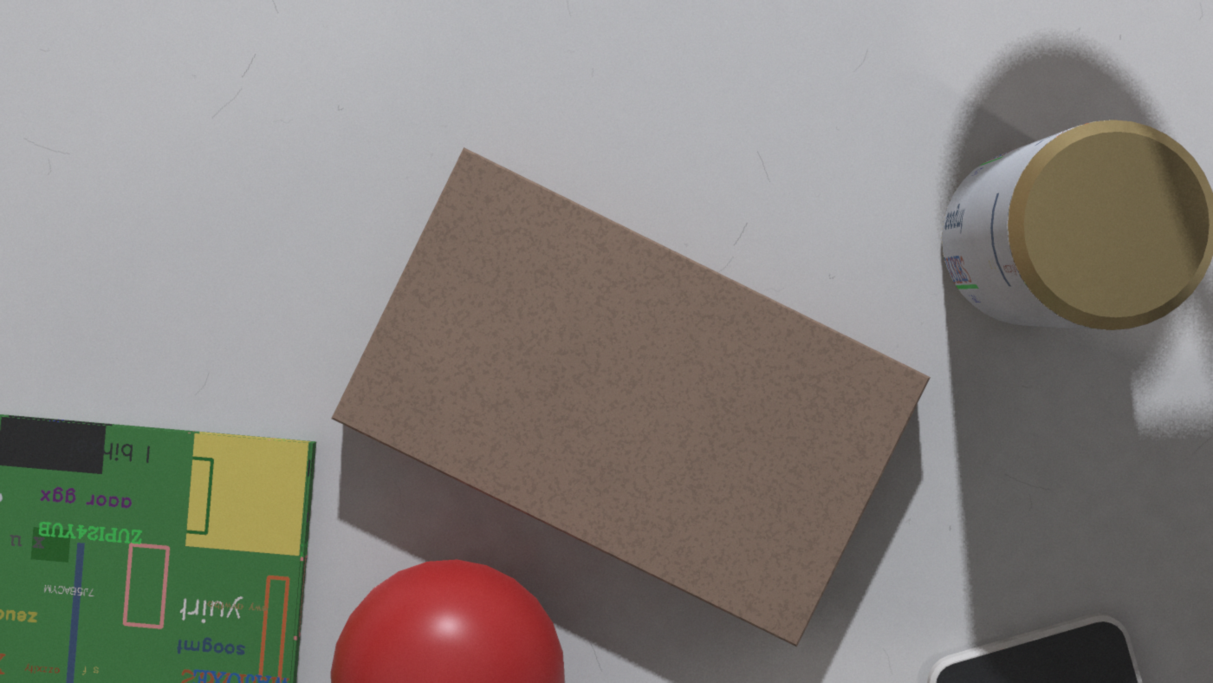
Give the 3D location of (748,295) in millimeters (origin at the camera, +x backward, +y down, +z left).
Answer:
(-664, -17, -51)

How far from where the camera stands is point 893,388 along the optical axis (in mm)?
665

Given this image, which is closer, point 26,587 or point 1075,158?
point 1075,158

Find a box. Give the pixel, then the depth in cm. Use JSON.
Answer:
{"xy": [630, 397], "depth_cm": 66.4}

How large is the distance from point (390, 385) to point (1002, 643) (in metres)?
0.249

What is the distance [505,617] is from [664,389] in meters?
0.100

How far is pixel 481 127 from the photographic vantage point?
695 millimetres

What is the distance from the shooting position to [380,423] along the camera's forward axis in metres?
0.665

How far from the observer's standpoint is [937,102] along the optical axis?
0.695 m

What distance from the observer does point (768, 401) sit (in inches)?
26.16

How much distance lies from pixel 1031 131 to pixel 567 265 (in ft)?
0.607

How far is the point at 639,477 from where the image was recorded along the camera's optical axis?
66.5 cm

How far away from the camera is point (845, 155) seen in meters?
0.696

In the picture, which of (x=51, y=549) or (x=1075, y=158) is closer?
(x=1075, y=158)

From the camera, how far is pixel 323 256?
69.6 centimetres

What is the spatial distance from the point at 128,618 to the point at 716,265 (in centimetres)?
25.7

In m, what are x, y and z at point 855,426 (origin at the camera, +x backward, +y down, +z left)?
(-0.665, 0.031, -0.090)

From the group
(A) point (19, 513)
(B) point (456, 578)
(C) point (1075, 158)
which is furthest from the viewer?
(A) point (19, 513)
